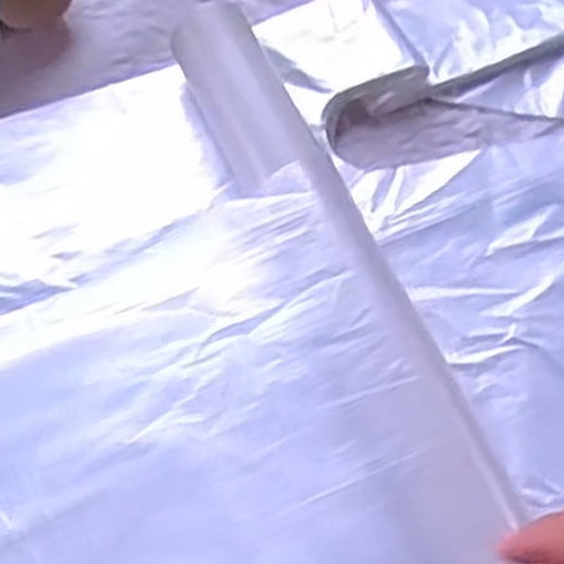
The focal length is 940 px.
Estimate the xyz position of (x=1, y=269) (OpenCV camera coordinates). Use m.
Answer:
(-0.122, -0.006, 0.416)

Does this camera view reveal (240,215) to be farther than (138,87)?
No

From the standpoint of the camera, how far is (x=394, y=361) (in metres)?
0.361

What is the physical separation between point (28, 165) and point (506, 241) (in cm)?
22.4

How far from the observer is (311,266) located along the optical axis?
37.9 centimetres

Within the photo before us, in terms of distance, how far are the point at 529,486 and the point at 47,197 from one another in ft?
0.806

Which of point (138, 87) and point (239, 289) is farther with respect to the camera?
point (138, 87)

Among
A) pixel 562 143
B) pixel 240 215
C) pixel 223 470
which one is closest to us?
pixel 223 470

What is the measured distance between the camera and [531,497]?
1.222 ft

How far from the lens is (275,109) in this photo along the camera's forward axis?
1.395 feet

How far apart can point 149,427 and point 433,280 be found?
0.474 feet

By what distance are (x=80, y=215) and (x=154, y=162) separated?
0.045 metres

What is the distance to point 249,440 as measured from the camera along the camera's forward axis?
1.169 ft

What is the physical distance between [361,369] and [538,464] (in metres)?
0.086

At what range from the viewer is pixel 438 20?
19.21 inches

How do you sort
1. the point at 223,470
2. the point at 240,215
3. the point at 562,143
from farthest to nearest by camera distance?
1. the point at 562,143
2. the point at 240,215
3. the point at 223,470

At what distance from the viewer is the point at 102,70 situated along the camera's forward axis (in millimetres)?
471

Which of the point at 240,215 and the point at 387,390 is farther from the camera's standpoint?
the point at 240,215

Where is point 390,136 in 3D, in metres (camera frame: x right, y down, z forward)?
(0.053, -0.071, 0.458)

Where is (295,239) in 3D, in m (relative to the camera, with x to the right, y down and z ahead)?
(0.006, -0.018, 0.386)

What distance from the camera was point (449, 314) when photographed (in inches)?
16.19

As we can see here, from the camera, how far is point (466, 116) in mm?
469

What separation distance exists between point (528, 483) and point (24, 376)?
0.659ft
